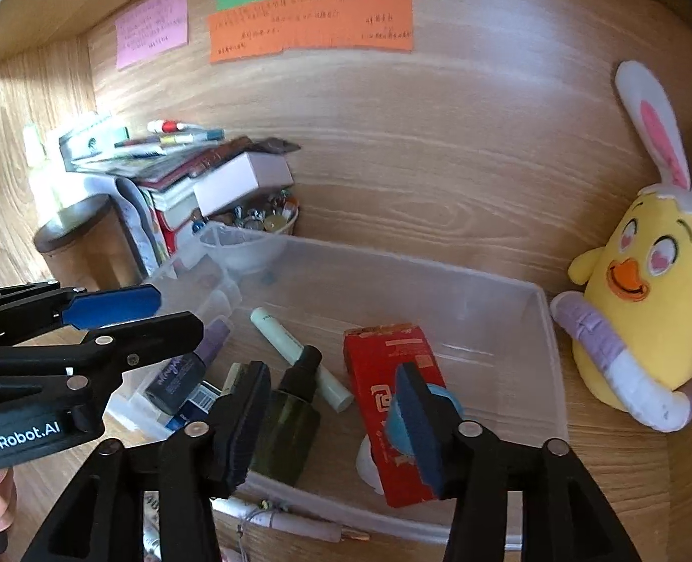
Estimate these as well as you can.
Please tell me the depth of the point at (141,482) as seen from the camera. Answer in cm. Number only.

5.6

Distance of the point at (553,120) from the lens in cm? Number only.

19.3

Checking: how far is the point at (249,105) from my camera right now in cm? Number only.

27.6

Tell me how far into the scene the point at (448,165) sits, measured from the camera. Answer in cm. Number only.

25.6

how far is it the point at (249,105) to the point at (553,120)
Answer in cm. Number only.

29.1

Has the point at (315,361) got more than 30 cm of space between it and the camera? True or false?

false

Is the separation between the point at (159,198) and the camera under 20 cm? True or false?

false

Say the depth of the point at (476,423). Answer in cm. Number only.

7.6

